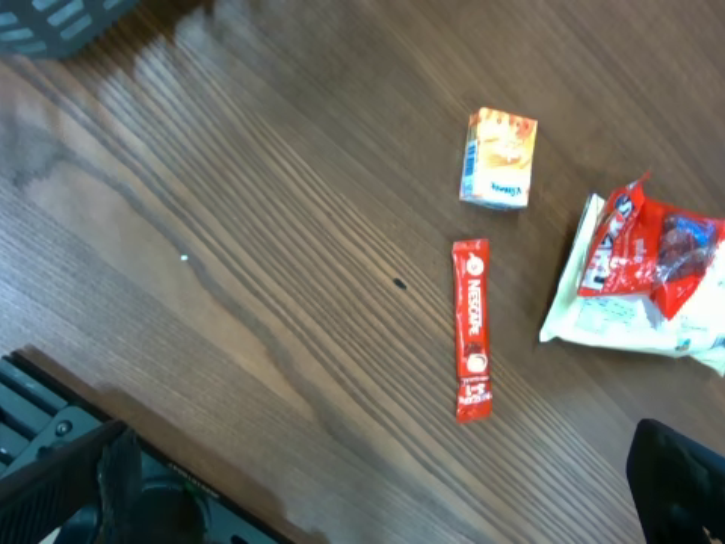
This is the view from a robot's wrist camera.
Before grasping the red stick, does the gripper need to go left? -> No.
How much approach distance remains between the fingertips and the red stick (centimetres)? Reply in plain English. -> The axial distance from the jaws to the red stick is 28.1 centimeters.
